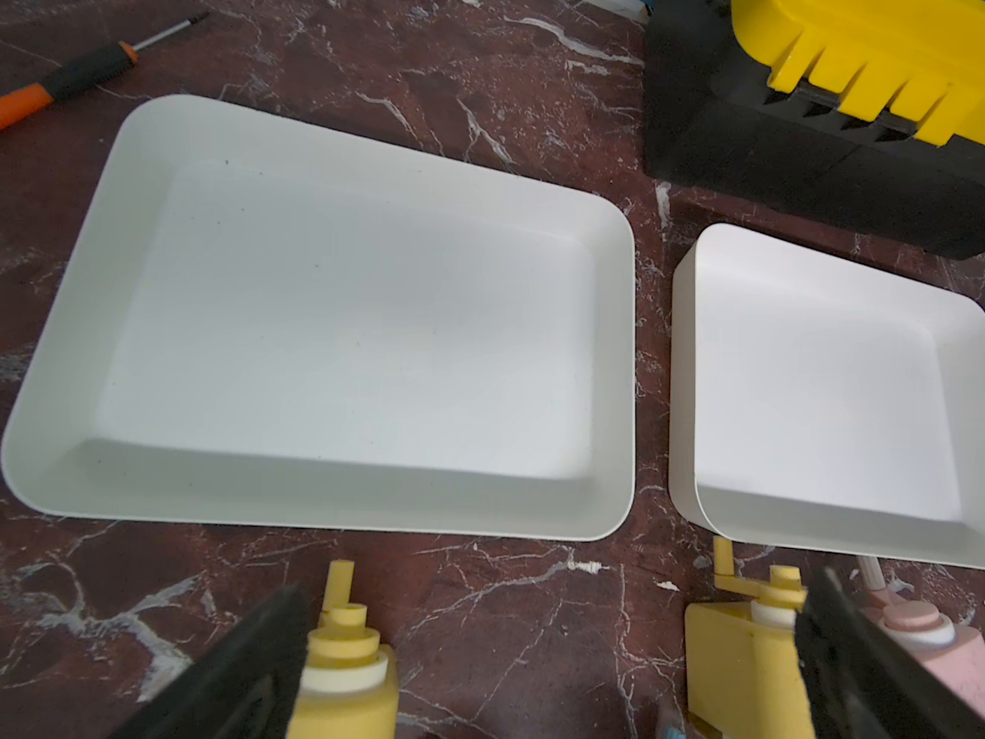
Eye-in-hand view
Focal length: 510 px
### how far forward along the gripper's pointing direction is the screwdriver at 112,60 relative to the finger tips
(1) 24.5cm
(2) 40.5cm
(1) 24.5cm

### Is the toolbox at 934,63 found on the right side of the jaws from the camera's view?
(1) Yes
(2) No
(1) Yes

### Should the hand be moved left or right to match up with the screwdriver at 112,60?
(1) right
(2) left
(2) left

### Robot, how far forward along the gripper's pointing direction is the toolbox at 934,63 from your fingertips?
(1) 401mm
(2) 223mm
(2) 223mm

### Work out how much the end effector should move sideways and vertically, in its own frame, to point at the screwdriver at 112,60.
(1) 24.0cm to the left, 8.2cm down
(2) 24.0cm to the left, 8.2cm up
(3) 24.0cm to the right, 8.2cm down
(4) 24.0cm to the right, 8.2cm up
(2) 24.0cm to the left, 8.2cm up

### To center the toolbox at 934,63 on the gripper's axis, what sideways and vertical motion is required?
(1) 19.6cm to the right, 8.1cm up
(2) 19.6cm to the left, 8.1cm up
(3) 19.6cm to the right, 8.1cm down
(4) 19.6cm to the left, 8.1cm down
(1) 19.6cm to the right, 8.1cm up

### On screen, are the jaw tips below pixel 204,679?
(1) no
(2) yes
(1) no

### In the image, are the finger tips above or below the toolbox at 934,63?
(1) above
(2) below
(2) below

